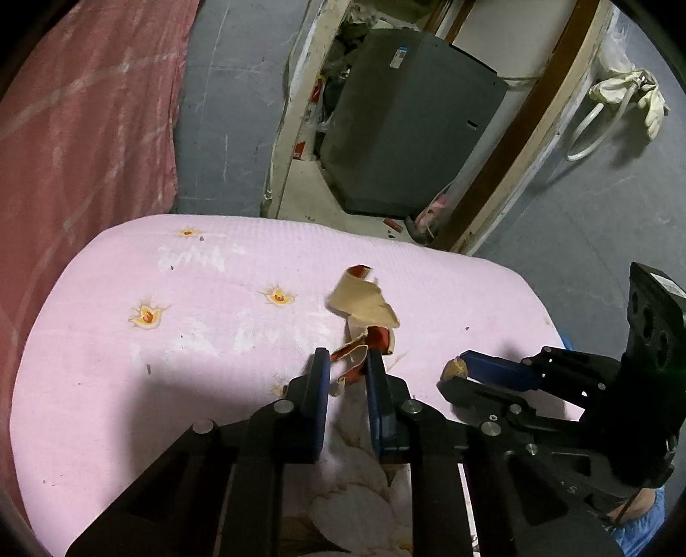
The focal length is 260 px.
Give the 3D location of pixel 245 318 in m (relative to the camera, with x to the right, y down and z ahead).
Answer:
(-0.048, 0.014, 0.119)

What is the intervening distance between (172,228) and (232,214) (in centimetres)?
48.4

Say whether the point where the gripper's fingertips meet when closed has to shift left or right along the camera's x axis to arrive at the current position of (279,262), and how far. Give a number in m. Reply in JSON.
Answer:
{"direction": "left", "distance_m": 0.038}

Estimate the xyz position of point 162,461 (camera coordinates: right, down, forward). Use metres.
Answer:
(-0.051, 0.048, 0.048)

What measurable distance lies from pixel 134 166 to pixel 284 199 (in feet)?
2.95

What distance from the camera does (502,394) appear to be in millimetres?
120

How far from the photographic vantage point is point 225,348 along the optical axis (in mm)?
106

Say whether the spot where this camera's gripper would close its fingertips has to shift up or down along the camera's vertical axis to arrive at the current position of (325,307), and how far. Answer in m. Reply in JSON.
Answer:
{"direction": "up", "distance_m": 0.025}

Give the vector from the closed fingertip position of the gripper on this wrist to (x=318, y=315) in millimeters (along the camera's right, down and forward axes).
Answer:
(-14, -21, 8)

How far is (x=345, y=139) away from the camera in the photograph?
3.449 feet

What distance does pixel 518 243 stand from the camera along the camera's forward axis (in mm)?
816

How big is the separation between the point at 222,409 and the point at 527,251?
3.294 ft

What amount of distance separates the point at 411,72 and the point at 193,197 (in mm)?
788

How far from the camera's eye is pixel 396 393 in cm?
8.9

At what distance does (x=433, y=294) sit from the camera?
0.623ft

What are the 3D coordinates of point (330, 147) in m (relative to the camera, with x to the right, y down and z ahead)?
(-0.074, -0.724, 1.203)

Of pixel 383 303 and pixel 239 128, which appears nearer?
pixel 383 303

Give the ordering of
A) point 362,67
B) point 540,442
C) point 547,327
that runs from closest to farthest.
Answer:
1. point 540,442
2. point 547,327
3. point 362,67

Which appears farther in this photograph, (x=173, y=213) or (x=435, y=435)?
(x=173, y=213)

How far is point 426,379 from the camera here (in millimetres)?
140

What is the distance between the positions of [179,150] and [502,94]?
1.22 meters

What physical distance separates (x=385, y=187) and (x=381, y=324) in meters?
1.05

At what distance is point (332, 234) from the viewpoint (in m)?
0.19

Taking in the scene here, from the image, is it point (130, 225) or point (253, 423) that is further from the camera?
point (130, 225)

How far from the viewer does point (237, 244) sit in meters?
0.14

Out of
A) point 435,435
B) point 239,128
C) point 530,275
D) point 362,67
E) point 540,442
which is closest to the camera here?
point 435,435

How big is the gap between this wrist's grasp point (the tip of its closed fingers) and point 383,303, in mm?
34
